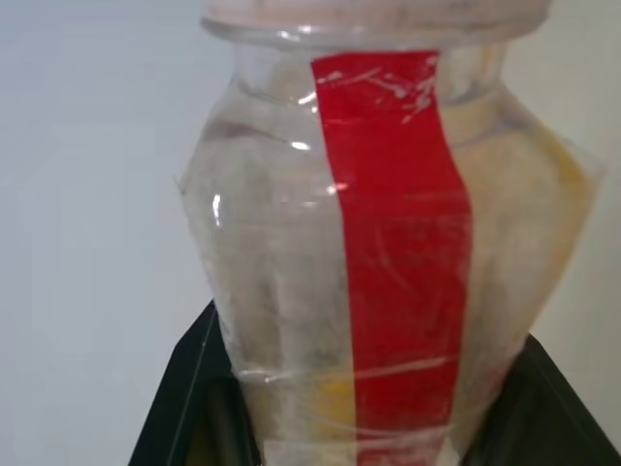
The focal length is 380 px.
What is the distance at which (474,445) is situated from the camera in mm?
69

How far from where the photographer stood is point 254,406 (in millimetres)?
67

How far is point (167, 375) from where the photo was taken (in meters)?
0.062

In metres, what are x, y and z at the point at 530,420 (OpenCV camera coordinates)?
(0.037, 0.032, 0.064)

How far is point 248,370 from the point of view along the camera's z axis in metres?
0.065

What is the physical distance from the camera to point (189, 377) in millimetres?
62

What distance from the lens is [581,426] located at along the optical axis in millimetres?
60

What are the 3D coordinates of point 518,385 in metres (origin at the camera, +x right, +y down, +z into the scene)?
(0.037, 0.027, 0.067)

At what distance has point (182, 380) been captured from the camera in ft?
0.202

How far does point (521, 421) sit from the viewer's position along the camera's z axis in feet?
0.214

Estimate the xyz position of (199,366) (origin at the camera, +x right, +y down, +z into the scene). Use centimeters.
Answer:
(-1.9, 2.2, 6.4)

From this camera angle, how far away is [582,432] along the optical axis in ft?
0.194
